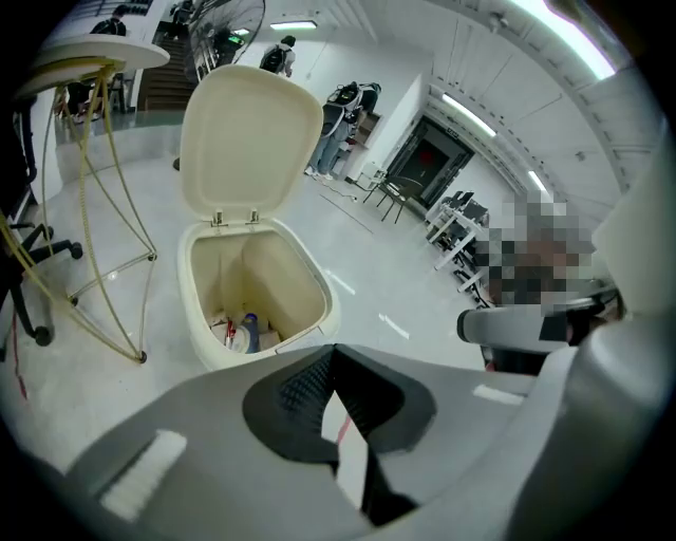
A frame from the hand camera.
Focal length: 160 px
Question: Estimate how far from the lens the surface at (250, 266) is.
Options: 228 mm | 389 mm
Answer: 389 mm

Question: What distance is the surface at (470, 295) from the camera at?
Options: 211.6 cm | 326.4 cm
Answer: 211.6 cm

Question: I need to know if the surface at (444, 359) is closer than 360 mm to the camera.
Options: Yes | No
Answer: No

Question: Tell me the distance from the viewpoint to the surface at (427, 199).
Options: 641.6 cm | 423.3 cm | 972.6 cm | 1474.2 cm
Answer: 423.3 cm

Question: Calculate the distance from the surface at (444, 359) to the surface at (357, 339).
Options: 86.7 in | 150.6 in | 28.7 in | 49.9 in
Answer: 28.7 in

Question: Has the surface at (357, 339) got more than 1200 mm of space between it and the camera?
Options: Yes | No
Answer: No

